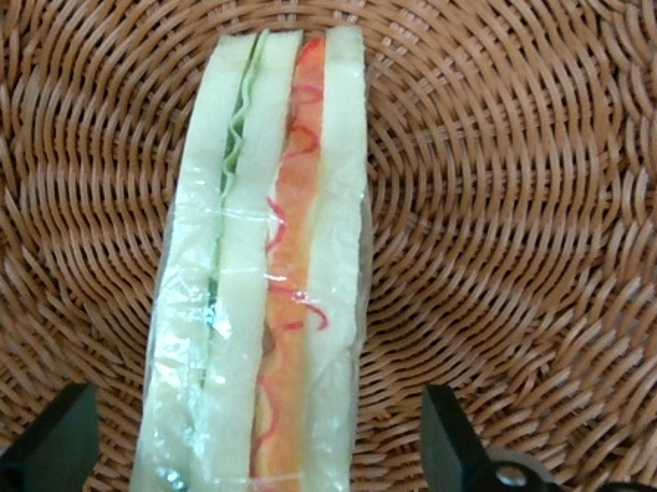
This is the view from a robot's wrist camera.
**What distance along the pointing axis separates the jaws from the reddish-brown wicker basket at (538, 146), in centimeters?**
4.0

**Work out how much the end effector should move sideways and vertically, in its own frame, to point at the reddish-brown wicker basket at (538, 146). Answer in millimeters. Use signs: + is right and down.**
(91, -69)

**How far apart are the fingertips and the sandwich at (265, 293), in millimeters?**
42

